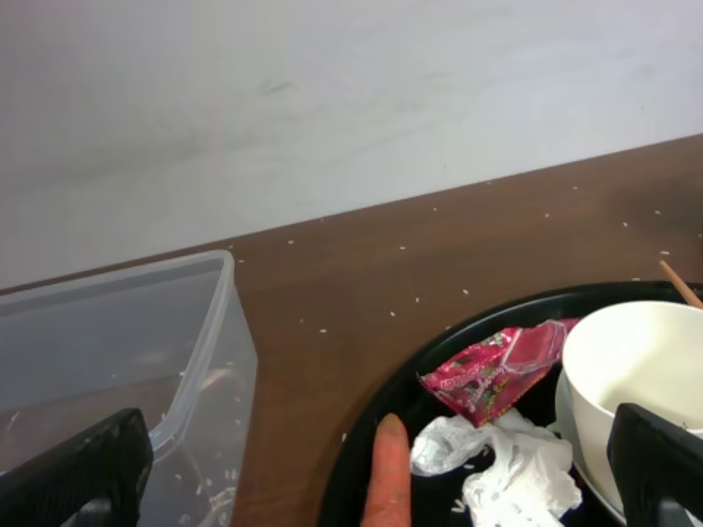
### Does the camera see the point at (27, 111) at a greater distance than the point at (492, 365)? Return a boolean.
True

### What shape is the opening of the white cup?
Round

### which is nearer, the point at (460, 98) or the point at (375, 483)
The point at (375, 483)

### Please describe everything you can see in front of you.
A brown wooden table stands against a pale wall, with small white grains scattered over it. On the left is a clear plastic container, and on the right a black round tray holds a pinkish-red wrapper, a crumpled white tissue, an orange carrot-like item and a white cup. The dark tips of my gripper show at the lower left and right edges.

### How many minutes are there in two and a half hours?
There are 150 minutes in two and a half hours.

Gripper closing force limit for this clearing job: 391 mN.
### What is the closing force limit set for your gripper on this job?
The gripper's closing force limit is 391 mN.

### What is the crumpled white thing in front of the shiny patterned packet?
A used tissue or napkin

